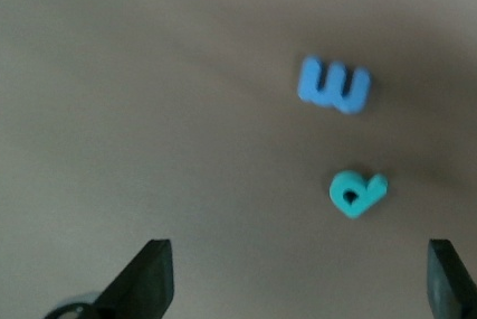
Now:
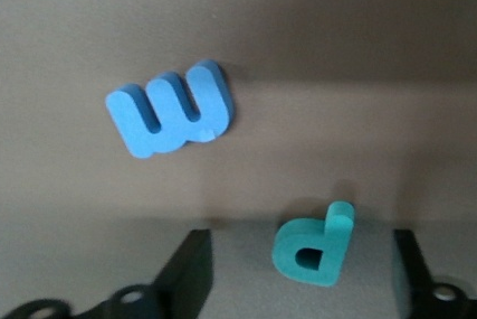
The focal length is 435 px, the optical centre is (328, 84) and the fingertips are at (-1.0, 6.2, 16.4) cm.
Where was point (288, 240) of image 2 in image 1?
[343, 181]
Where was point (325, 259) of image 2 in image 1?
[357, 201]
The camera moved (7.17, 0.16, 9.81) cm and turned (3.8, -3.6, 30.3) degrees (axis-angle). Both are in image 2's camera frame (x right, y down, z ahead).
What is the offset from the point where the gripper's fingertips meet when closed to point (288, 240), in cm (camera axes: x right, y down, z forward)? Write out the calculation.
Match in image 1: (343, 181)
Lens distortion: small
With the camera's turn undone = (343, 181) rotated by (-3.8, 3.6, -30.3) degrees = (425, 183)
Shift in x = 425 - 288 = 137 px
Pixels from centre = 425 - 328 = 97 px
Depth = (focal length × move right - pixels from centre × move ahead) / shift = (435 × 7.17 - 97 × 9.81) / 137 = (3118.95 - 951.57) / 137 = 2167.38 / 137 = 15.8 cm
Right of the camera = (x - centre x) × depth / focal length = (288 - 328) × 15.8 / 435 = -1.5 cm
Down from the camera = (y - centre y) × depth / focal length = (240 - 84) × 15.8 / 435 = 5.7 cm
Offset = (right, down, depth) - fingertips = (-1.5, 5.7, 15.8) - (-1.0, 6.2, 16.4) = (-0.5, -0.5, -0.6) cm
Would the fingertips close on that exact spot? yes
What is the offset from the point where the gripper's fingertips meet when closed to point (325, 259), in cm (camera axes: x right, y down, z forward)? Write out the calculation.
Match in image 1: (357, 201)
Lens distortion: small
With the camera's turn undone = (357, 201) rotated by (-3.8, 3.6, -30.3) degrees = (449, 194)
Shift in x = 449 - 325 = 124 px
Pixels from centre = 449 - 328 = 121 px
Depth = (focal length × move right - pixels from centre × move ahead) / shift = (435 × 7.17 - 121 × 9.81) / 124 = (3118.95 - 1187.01) / 124 = 1931.94 / 124 = 15.6 cm
Right of the camera = (x - centre x) × depth / focal length = (325 - 328) × 15.6 / 435 = -0.1 cm
Down from the camera = (y - centre y) × depth / focal length = (259 - 84) × 15.6 / 435 = 6.3 cm
Offset = (right, down, depth) - fingertips = (-0.1, 6.3, 15.6) - (-1.0, 6.2, 16.4) = (0.9, 0.1, -0.8) cm
Would the fingertips close on that exact spot? yes
